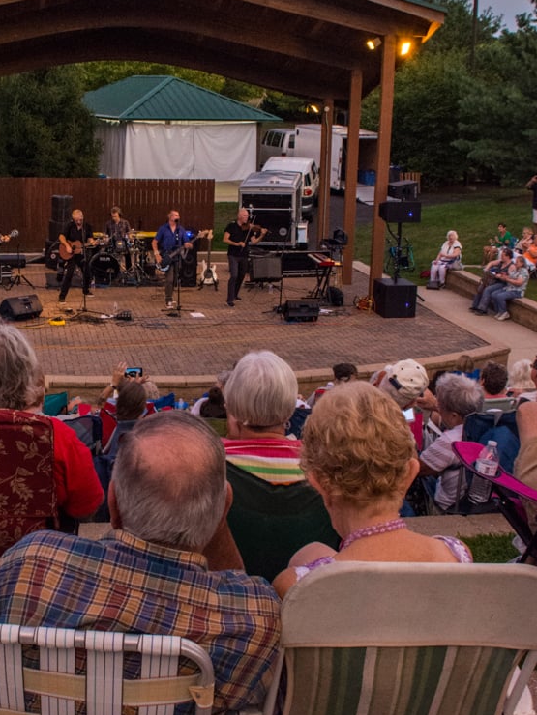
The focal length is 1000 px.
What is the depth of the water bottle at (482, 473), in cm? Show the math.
Endpoints: (491, 440), (479, 505)
Physical span ≈ 29.4 cm
Apparent span = √((491 − 479)² + (505 − 440)²) = 66 px
Distance = focal length × physical span ÷ apparent span = 1000 × 29.4 ÷ 66 = 445.5 cm
